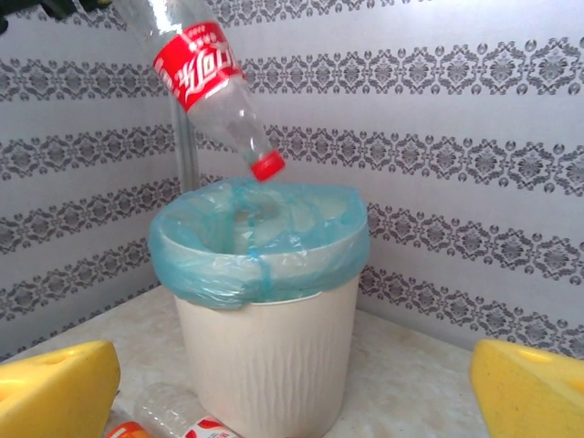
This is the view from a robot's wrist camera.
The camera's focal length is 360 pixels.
* **forward reach from the jaw tips to the light blue-green plastic bag at pixel [255, 265]:** 22.3 centimeters
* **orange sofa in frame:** NO
